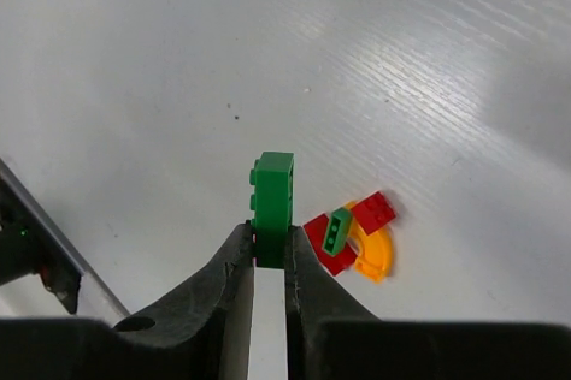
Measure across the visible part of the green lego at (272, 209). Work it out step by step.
Real size ≈ 1.2 cm
Opposite edges: (251, 209), (292, 210)
Size in pixels = √((292 − 251)² + (210 − 209)²) = 41 px
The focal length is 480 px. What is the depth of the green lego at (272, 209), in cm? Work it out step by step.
Depth = focal length × real size / size in pixels = 480 × 1.2 / 41 = 14.0 cm
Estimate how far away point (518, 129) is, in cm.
18.7
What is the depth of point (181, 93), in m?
0.318
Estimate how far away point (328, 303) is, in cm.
8.6
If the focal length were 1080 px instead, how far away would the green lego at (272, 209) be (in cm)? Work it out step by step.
Depth = focal length × real size / size in pixels = 1080 × 1.2 / 41 = 31.6 cm
